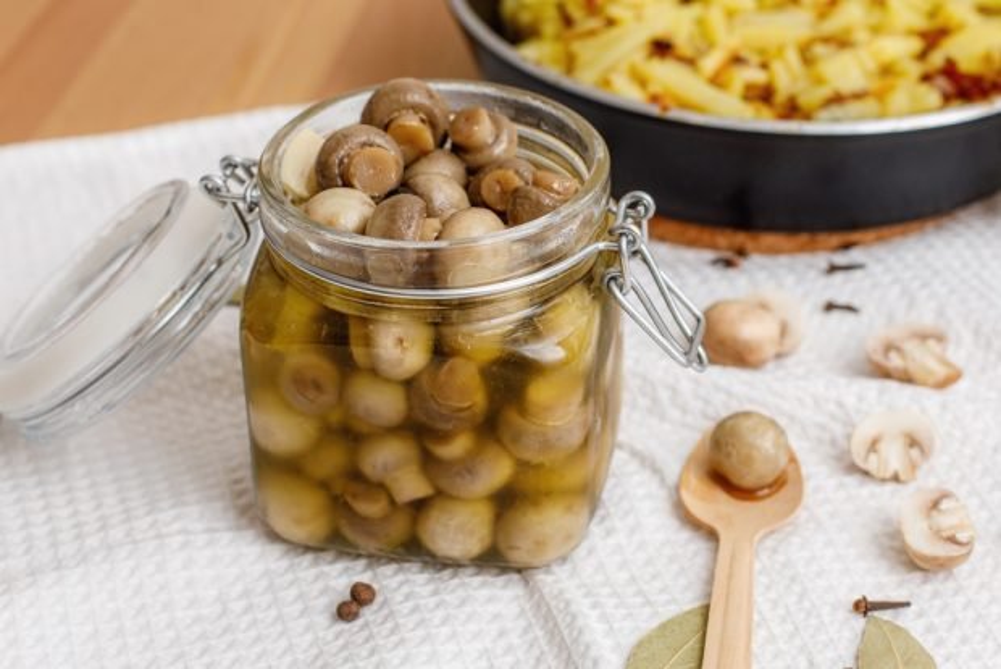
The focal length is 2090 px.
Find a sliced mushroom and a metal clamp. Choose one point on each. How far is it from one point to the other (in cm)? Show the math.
Sliced mushroom: at (913, 356), depth ≈ 68.3 cm
Metal clamp: at (670, 293), depth ≈ 60.5 cm
Gap across the image ≈ 8.8 cm
Depth gap = 68.3 - 60.5 = 7.8 cm
Distance = sqrt(gap across the image^2 + depth gap^2) = sqrt(8.8^2 + 7.8^2) = 11.8 cm
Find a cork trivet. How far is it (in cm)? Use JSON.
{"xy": [777, 239], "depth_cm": 75.2}
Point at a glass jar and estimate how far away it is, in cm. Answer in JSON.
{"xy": [439, 364], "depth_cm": 56.2}
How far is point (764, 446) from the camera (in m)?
0.62
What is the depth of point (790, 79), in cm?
75.4
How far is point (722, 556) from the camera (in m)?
0.61
